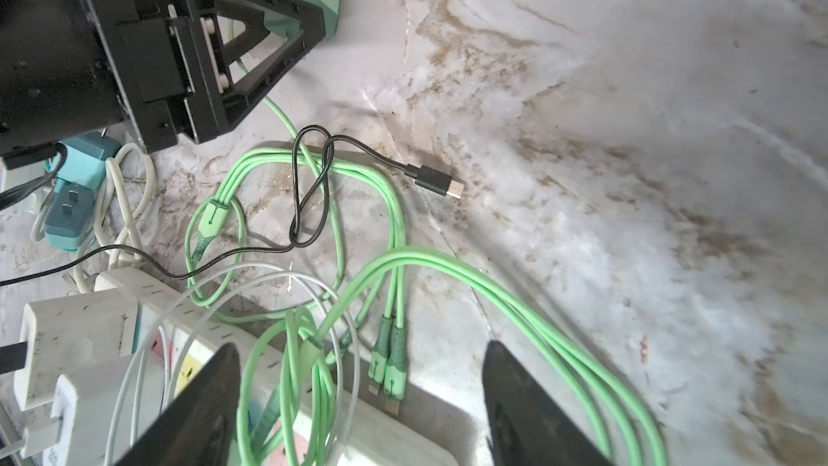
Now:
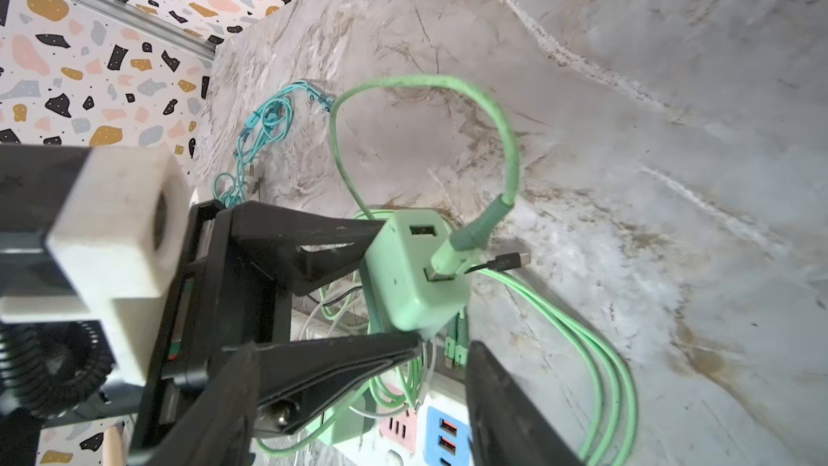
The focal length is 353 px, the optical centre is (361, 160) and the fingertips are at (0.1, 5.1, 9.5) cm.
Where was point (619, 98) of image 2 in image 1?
out of view
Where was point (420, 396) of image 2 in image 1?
[332, 457]
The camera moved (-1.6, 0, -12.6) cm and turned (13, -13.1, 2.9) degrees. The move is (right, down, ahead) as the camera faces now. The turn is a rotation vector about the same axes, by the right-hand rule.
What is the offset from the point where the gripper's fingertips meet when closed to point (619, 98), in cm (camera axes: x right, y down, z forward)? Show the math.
Match in image 1: out of view, so can't triangulate
Estimated depth: about 23.4 cm
Right of the camera: about 17.2 cm
Down from the camera: about -3.9 cm
From the fingertips = (right, down, depth) - fingertips = (17.2, -3.9, 23.4) - (0.1, 5.1, 9.5) = (17.1, -9.0, 13.9) cm
Would closing now pinch that exact spot? no
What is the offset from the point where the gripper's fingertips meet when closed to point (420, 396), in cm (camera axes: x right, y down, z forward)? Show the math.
Match in image 1: (332, 457)
Lens distortion: small
With the camera's turn undone = (332, 457) rotated by (-13, 13.1, -2.9) degrees = (439, 635)
Parallax in y = 635 - 396 = 239 px
Pixels from centre = 635 - 160 = 475 px
Depth = (focal length * move down - pixels from centre * move ahead) / parallax = (353 * 0 - 475 * (-12.6)) / 239 = (0 - (-5985)) / 239 = 5985 / 239 = 25.0 cm
Right of the camera: about 4.2 cm
Down from the camera: about 15.6 cm
From the fingertips = (right, down, depth) - fingertips = (4.2, 15.6, 25.0) - (0.1, 5.1, 9.5) = (4.1, 10.5, 15.5) cm
Would closing now pinch that exact spot? no
